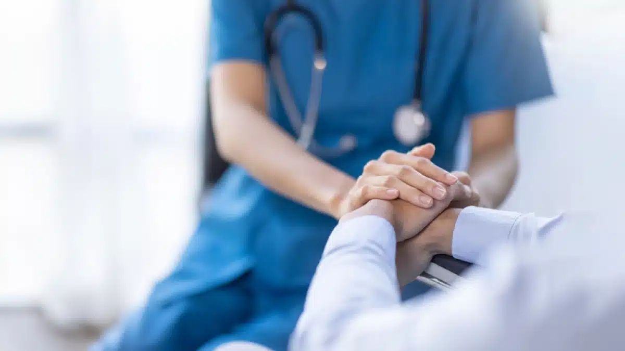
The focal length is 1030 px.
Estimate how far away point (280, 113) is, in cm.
164.8
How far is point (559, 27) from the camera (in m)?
1.217
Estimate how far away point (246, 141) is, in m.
1.587
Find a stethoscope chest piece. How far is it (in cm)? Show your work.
Location: (410, 125)
Opposite edges: (409, 105), (412, 145)
Apparent size = √((412 − 409)² + (145 − 105)²) = 40 px
True size ≈ 6.0 cm
Distance from the camera = focal length × true size ÷ apparent size = 1030 × 6.0 ÷ 40 = 154.5 cm
